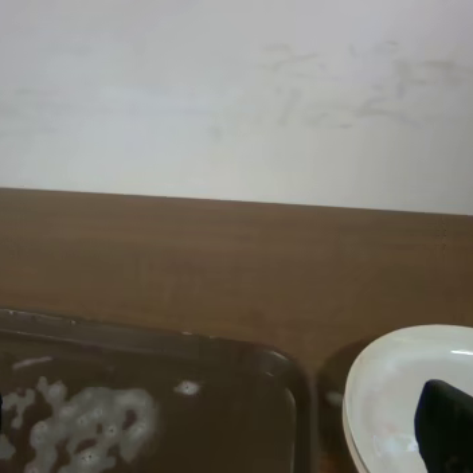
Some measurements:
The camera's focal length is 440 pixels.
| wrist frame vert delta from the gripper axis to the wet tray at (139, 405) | 16.3 cm down. |
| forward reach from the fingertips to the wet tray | 16.0 cm. |
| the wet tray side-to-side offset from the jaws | 4.8 cm to the left. |
